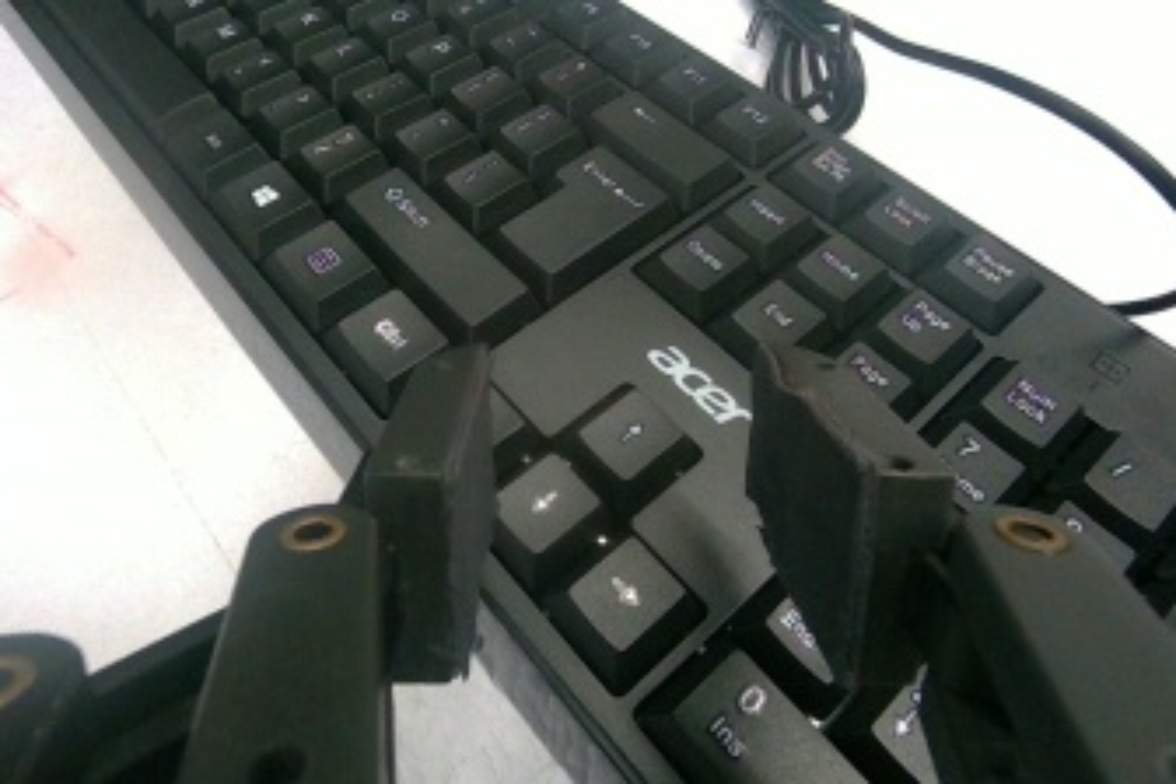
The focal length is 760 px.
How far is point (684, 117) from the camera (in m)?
0.178
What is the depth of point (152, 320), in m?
0.165
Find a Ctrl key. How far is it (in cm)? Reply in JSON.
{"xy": [383, 337], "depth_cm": 14.0}
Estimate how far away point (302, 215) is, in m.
0.158
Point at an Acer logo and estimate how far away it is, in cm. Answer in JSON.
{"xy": [694, 379], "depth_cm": 13.9}
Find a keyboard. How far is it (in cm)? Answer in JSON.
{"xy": [456, 162], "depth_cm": 16.8}
